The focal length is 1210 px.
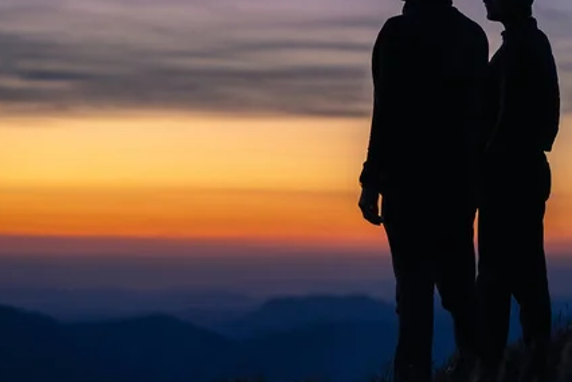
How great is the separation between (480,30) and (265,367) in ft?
9.11

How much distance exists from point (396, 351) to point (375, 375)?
31 centimetres

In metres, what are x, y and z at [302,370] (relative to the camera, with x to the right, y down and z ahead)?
(0.12, 1.29, 8.72)

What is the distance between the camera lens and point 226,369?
8.85 m

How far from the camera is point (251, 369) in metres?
8.78

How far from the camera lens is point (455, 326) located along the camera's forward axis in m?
7.78

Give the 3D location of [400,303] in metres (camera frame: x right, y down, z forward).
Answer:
(0.71, 0.69, 7.45)

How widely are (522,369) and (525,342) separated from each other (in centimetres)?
51

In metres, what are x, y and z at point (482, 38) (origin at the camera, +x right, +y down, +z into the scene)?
(1.24, -0.96, 7.60)

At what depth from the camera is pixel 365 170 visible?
7.27 meters

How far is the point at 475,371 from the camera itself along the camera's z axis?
23.4 ft

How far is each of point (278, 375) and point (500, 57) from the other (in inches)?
100

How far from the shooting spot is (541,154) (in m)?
7.88

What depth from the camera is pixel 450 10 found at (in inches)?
295

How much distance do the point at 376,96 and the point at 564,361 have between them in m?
1.92

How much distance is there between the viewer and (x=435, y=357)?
787cm

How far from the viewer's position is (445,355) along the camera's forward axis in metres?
8.26
